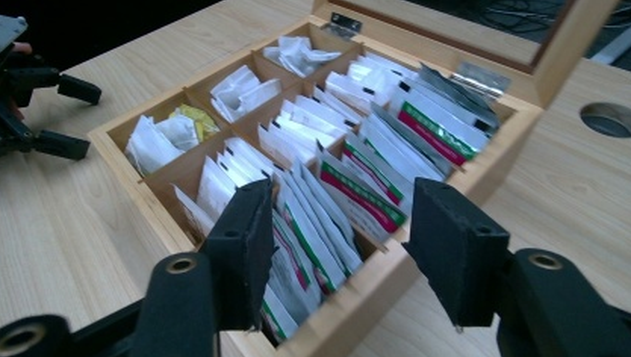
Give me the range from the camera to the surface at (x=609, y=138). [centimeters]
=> 28.7
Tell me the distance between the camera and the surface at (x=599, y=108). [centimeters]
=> 31.5
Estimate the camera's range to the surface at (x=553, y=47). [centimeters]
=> 20.4
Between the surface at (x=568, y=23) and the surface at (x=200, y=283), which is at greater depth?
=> surface at (x=568, y=23)
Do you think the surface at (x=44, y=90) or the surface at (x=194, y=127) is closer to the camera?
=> surface at (x=194, y=127)
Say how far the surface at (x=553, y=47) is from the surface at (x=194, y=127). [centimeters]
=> 24.6
